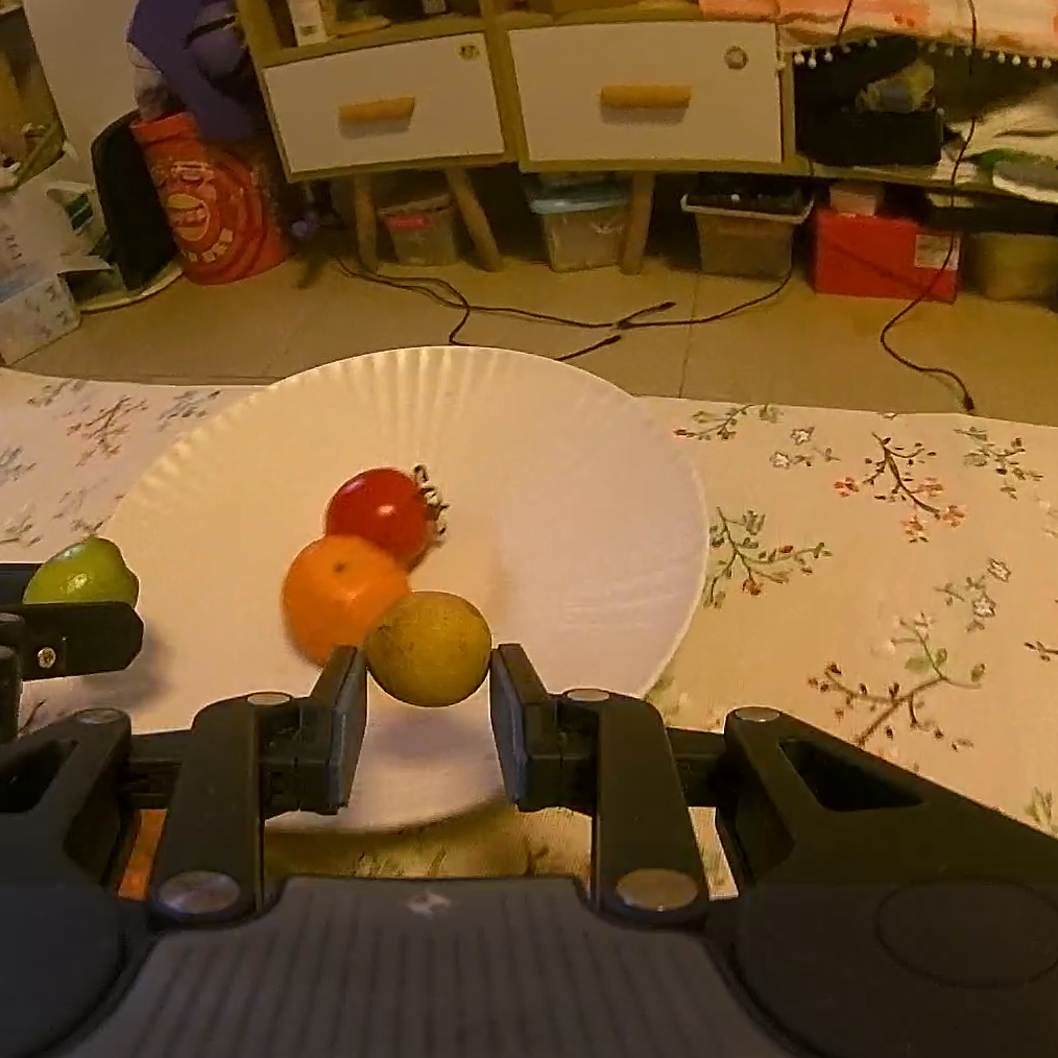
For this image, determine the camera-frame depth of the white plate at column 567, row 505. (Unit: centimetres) 26.8 centimetres
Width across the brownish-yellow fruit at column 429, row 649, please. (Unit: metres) 0.024 metres
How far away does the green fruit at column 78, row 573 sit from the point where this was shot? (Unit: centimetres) 19.4 centimetres
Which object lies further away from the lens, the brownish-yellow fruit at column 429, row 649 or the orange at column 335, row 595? the orange
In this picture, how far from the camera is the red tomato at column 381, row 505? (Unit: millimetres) 264 millimetres
